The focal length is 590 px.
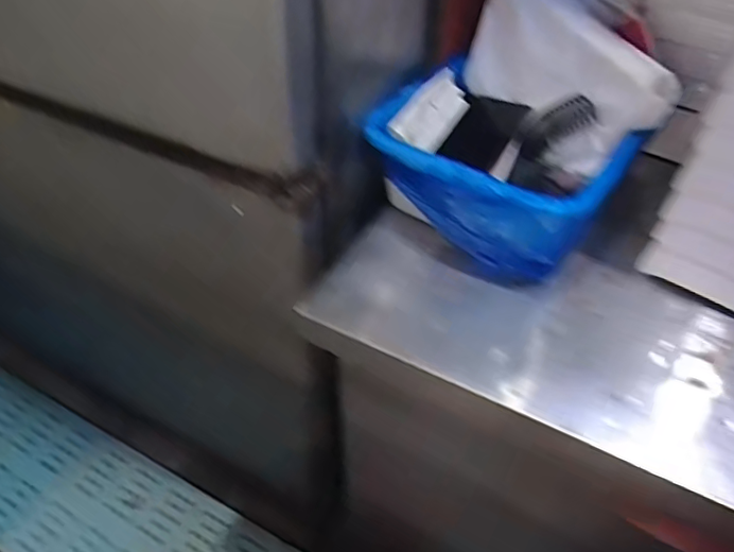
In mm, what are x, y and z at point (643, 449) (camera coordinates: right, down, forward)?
(229, 143, 491)

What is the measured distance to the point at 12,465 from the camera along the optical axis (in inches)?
49.99

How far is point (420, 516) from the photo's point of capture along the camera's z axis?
31.88 inches

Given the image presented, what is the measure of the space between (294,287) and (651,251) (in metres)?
0.384

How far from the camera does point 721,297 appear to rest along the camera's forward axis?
0.594 m

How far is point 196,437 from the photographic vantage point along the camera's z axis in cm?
112.4

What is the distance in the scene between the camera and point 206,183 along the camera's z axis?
656 mm

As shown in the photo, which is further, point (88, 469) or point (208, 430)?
point (88, 469)

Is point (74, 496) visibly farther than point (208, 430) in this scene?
Yes

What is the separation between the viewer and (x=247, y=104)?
56.4 centimetres

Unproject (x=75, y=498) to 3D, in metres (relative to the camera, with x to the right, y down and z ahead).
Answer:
(-0.607, 0.463, 1.235)

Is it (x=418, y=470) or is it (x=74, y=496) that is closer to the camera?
(x=418, y=470)

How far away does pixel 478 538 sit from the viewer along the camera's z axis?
29.77 inches

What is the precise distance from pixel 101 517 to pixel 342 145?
39.48 inches

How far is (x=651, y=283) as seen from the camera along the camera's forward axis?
2.042 feet

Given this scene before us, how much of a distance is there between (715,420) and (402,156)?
14.93 inches

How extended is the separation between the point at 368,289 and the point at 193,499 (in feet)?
2.785

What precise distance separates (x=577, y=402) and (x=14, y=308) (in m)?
1.054

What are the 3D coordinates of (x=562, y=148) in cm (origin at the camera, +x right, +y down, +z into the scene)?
(21.3, -13.9, 64.5)

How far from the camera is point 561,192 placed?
1.919 feet

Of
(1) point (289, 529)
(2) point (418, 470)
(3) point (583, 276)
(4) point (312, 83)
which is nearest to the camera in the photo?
(4) point (312, 83)

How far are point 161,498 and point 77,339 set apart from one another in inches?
15.90

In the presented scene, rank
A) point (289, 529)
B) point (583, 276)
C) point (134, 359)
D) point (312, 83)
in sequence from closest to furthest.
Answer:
point (312, 83), point (583, 276), point (134, 359), point (289, 529)
